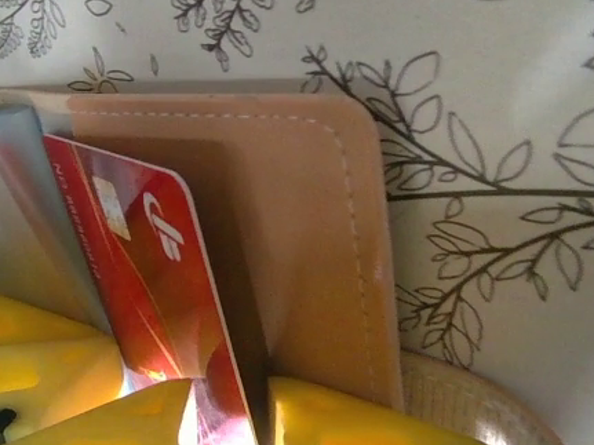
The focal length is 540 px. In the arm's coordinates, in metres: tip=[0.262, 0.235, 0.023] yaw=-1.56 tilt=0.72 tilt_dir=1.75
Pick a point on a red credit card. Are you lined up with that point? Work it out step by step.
Red credit card: pixel (130, 205)
Going straight down, the gripper lands at: (232, 401)
Gap right in the picture ~ -0.023 m
Gap up in the picture ~ 0.030 m
Picture right, in the arm's axes = (cos(yaw), sin(yaw)) = (cos(-1.56), sin(-1.56)) = (0.011, -1.000)
Picture up, in the arm's axes = (-sin(yaw), cos(yaw)) = (1.000, 0.011)
Move = gap right * picture right + gap up * picture up = -0.023 * (0.011, -1.000) + 0.030 * (1.000, 0.011) = (0.030, 0.023) m
New position = tip + move = (0.262, 0.235) + (0.030, 0.023) = (0.292, 0.258) m
Distance to move = sqrt(0.030**2 + 0.023**2) = 0.038 m
Lined up (within 0.02 m)? 0.038 >= 0.02, so no
